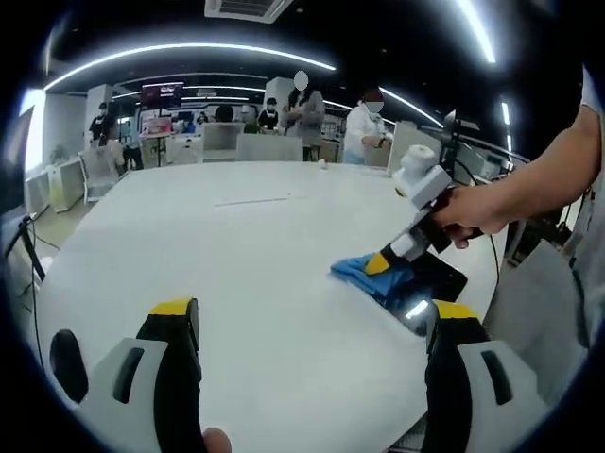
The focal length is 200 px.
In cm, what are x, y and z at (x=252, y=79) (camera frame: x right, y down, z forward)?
(-150.8, -397.2, 414.7)

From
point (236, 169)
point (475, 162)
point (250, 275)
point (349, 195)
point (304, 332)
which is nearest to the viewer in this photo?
point (304, 332)

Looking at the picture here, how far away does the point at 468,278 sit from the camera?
13.88 inches

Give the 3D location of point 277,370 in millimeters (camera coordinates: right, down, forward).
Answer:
(-35, 160, 180)

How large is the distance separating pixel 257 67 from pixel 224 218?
5172 mm

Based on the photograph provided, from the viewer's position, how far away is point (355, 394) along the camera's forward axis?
15.6cm

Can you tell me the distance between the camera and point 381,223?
61.1cm

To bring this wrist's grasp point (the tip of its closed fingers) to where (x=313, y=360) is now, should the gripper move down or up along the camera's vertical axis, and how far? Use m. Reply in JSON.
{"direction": "down", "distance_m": 0.105}

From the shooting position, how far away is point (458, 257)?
0.445 meters

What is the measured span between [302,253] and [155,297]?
29.6cm

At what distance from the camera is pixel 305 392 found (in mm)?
158

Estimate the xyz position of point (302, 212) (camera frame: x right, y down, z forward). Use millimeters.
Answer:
(-19, -46, 622)

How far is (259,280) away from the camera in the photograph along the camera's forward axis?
1.044 ft

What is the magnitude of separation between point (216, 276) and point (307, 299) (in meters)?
0.158

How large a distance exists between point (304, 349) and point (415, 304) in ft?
0.654

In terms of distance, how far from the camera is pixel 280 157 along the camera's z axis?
1311 mm

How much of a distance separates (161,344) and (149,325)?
0.016 metres

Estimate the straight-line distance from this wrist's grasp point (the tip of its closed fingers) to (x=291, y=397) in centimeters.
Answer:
12.9

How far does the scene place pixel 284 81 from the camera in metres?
3.958

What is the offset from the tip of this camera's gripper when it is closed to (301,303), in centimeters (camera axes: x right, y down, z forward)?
(-0.9, 6.3, 15.9)

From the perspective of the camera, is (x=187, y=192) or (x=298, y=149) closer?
(x=187, y=192)

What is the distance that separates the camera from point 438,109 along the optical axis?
4.023m

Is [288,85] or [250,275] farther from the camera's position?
[288,85]

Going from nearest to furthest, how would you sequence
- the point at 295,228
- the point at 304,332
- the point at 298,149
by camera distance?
the point at 304,332
the point at 295,228
the point at 298,149

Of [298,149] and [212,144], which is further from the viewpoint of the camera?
[212,144]

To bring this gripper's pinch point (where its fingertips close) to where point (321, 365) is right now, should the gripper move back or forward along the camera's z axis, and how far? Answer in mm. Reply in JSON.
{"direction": "forward", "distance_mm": 67}

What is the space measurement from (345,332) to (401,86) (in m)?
5.540
